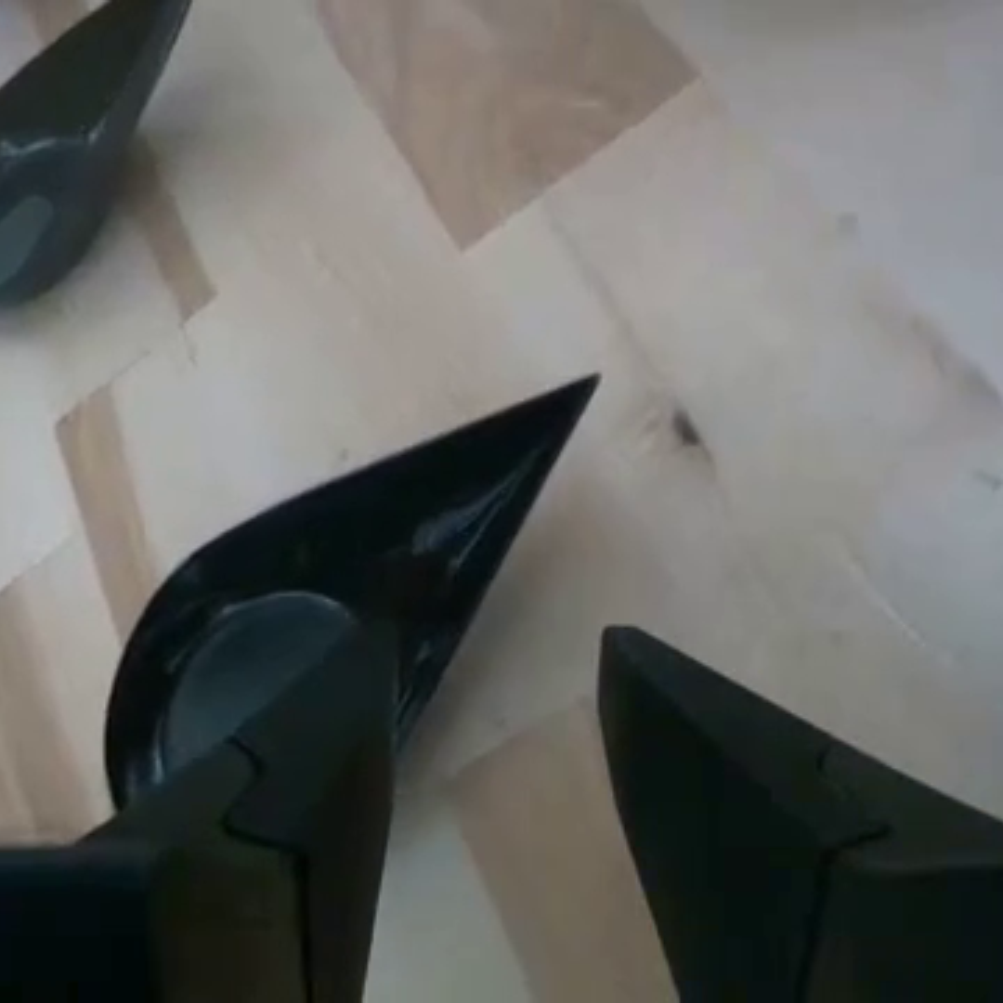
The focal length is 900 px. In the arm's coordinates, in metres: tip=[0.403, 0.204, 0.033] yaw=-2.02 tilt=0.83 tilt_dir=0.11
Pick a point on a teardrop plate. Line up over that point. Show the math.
Teardrop plate: pixel (385, 544)
Going straight down, the gripper lands at: (570, 680)
Offset right in the picture ≈ -0.016 m
Offset up in the picture ≈ 0.018 m
Picture right, in the arm's axes = (cos(yaw), sin(yaw)) = (cos(-2.02), sin(-2.02)) = (-0.434, -0.901)
Picture up, in the arm's axes = (-sin(yaw), cos(yaw)) = (0.901, -0.434)
Move = offset right × picture right + offset up × picture up = -0.016 × (-0.434, -0.901) + 0.018 × (0.901, -0.434) = (0.023, 0.007) m
Target = tip + move = (0.403, 0.204) + (0.023, 0.007) = (0.426, 0.211) m
Distance to move = √(0.023² + 0.007²) = 0.024 m
Lined up already (within 0.02 m)? 0.024 ≥ 0.02, so no
